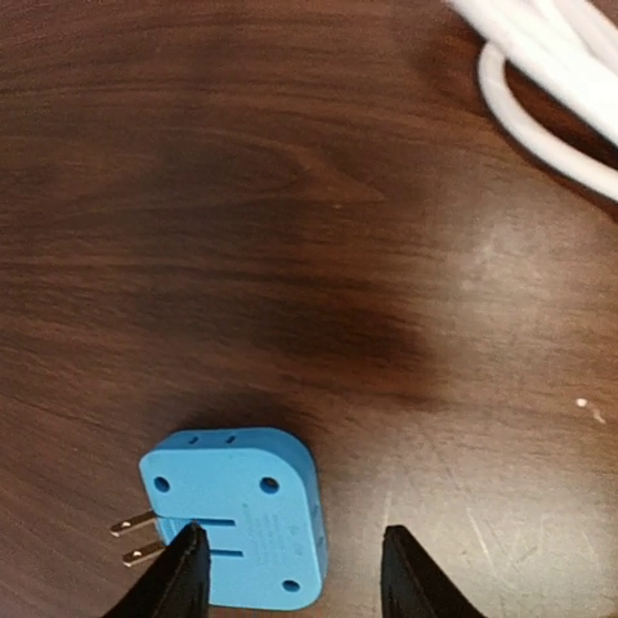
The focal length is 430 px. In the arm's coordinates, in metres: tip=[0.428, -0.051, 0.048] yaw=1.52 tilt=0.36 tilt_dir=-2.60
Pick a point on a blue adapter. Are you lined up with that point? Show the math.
Blue adapter: pixel (236, 514)
Spot straight below the gripper: (313, 494)
Offset right in the picture ~ -0.024 m
Offset up in the picture ~ -0.009 m
Picture right, in the arm's axes = (cos(yaw), sin(yaw)) = (cos(1.52), sin(1.52)) = (0.051, 0.999)
Picture up, in the arm's axes = (-sin(yaw), cos(yaw)) = (-0.999, 0.051)
Move = offset right * picture right + offset up * picture up = -0.024 * (0.051, 0.999) + (-0.009) * (-0.999, 0.051) = (0.008, -0.024) m
Target = tip + move = (0.428, -0.051) + (0.008, -0.024) = (0.436, -0.075) m
Length of the move = sqrt(0.008**2 + (-0.024)**2) = 0.025 m
Lined up (within 0.02 m)? 0.025 >= 0.02, so no
